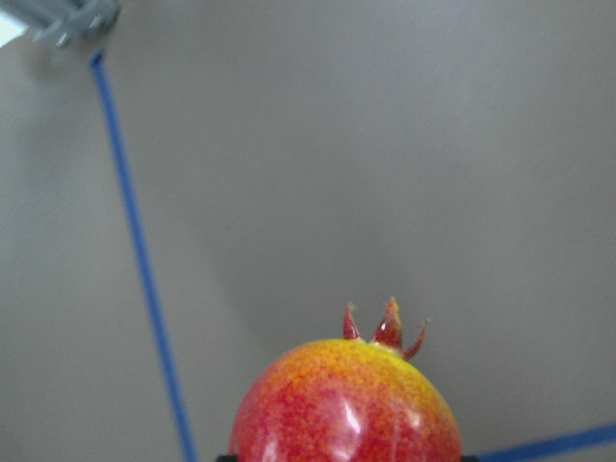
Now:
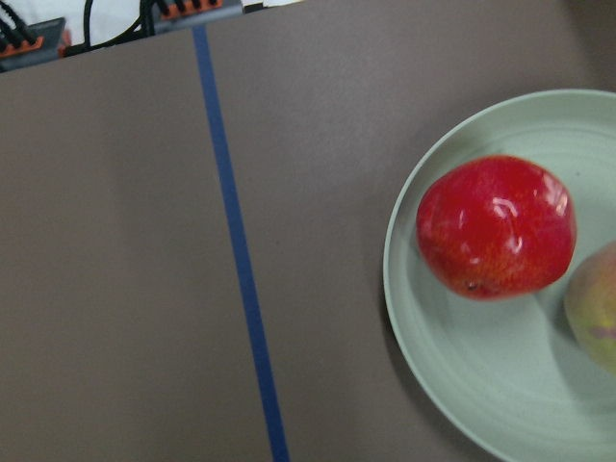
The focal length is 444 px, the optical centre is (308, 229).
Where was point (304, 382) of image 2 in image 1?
out of view
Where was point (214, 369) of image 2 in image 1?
out of view
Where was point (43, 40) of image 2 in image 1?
out of view
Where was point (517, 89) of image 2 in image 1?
out of view
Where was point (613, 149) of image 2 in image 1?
out of view
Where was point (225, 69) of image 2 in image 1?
out of view
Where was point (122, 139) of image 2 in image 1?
out of view
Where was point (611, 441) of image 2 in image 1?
out of view
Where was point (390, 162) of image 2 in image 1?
out of view
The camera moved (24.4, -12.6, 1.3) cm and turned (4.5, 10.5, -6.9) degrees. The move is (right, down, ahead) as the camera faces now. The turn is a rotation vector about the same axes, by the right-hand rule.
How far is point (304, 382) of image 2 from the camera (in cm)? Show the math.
Same point in image 1: out of view, so can't triangulate
Depth ≈ 27.7 cm
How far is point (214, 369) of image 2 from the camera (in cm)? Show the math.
Same point in image 1: out of view, so can't triangulate
Depth ≈ 28.2 cm
